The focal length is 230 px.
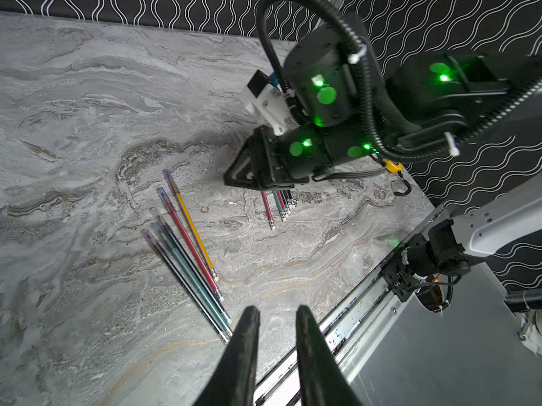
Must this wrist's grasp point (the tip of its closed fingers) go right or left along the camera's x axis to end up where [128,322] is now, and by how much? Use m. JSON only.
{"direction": "left", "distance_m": 0.179}

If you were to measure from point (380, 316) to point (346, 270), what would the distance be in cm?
9.7

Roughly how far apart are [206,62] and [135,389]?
610mm

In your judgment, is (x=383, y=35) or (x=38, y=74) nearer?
(x=38, y=74)

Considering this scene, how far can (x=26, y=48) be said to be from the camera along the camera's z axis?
0.40 metres

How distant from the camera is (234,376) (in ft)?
0.21

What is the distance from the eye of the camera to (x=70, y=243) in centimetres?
30.6

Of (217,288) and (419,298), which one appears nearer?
(217,288)

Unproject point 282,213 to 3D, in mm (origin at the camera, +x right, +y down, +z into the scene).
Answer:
(23, 18, 449)

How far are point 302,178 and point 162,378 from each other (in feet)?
0.92

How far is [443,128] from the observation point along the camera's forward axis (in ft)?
0.60

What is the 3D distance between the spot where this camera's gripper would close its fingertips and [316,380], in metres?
0.04

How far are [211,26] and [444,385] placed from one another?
0.95 metres

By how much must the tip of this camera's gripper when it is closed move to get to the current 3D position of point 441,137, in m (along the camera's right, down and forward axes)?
(0.143, -0.099, 0.089)

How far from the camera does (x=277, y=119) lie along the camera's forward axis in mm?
290

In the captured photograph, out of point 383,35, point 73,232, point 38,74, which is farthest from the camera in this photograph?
point 383,35

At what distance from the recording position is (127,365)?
27.8cm

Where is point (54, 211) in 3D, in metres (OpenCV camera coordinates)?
(-0.288, 0.010, 0.314)

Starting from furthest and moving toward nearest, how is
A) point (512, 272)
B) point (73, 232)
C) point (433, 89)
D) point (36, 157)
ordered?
point (512, 272)
point (36, 157)
point (73, 232)
point (433, 89)

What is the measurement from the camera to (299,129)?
0.835 feet

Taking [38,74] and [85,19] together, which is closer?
[38,74]

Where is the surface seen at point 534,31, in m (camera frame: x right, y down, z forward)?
(0.584, -0.355, 0.464)

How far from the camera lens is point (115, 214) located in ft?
1.12

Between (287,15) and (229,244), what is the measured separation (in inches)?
30.14

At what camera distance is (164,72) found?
1.635 feet

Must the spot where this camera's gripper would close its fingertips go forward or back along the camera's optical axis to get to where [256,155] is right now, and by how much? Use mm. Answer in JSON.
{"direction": "forward", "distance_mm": 169}

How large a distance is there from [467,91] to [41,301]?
1.549 feet
